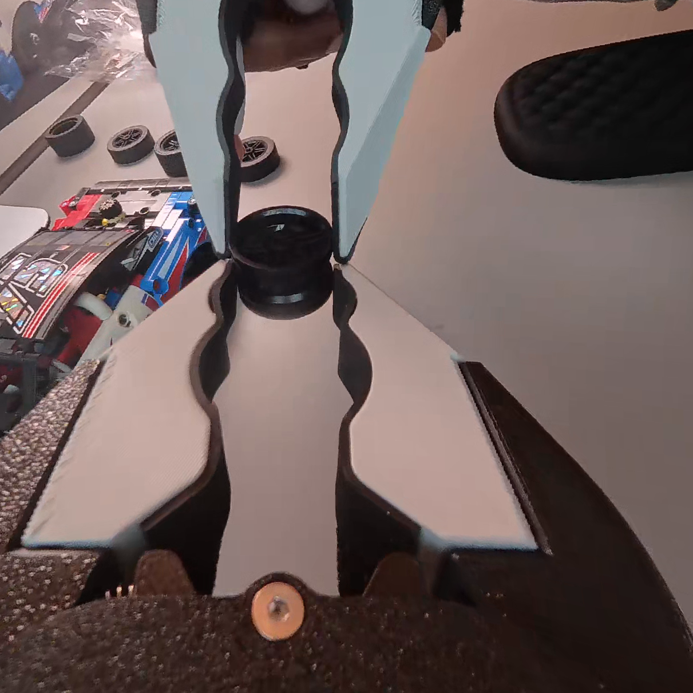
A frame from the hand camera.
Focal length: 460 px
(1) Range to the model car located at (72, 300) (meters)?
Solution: About 0.199 meters.
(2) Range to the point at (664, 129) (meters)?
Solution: About 0.272 meters.
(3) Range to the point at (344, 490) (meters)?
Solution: About 0.077 meters.
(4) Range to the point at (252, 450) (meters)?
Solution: About 0.222 meters.
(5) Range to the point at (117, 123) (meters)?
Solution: About 0.448 meters.
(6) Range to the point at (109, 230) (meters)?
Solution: About 0.242 meters.
